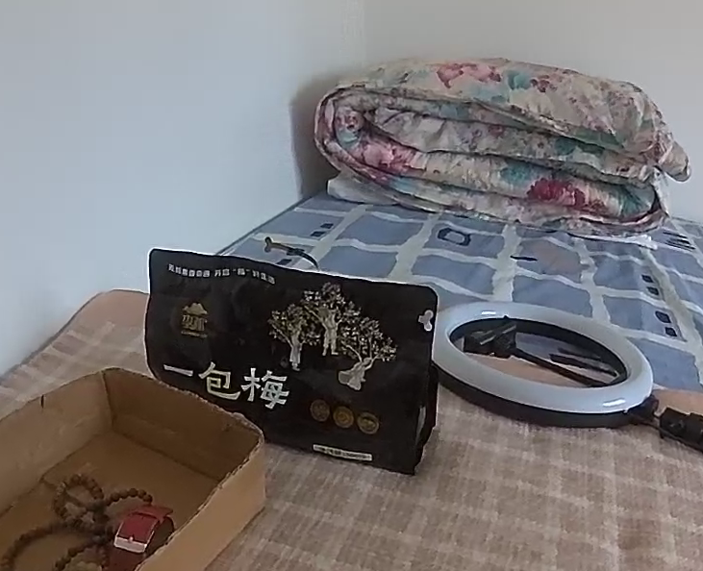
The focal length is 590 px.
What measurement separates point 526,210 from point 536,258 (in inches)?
9.13

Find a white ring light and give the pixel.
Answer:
[547,362]

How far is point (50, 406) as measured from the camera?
394 millimetres

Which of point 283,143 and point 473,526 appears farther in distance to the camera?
point 283,143

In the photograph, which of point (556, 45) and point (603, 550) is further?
point (556, 45)

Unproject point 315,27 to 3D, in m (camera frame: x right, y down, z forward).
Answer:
(-0.063, -0.576, 1.222)

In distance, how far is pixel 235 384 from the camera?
1.478ft

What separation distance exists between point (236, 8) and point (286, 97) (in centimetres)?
25.5

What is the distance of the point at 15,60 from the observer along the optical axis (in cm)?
50.1

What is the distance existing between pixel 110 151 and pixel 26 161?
13.7 centimetres

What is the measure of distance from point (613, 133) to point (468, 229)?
0.338m

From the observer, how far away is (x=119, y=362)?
1.846ft

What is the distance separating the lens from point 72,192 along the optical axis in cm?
61.6

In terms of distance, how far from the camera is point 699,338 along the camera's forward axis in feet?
2.407

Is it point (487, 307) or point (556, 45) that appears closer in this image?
point (487, 307)

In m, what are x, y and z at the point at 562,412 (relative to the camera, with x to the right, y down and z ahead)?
(0.186, 0.104, 0.488)

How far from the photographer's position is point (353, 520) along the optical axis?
1.243ft

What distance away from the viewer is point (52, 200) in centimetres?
58.8
